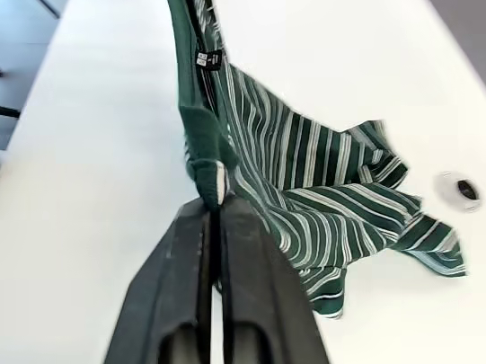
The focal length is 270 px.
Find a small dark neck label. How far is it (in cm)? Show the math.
Pixel: (211, 59)
Edge pixels: (196, 60), (221, 60)
Apparent size = 221 - 196 = 25 px
Physical size ≈ 1.1 cm
Distance = focal length · physical size / apparent size = 270 · 1.1 / 25 = 11.9 cm
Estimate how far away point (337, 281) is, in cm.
27.2
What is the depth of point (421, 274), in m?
0.298
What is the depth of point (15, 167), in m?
0.324
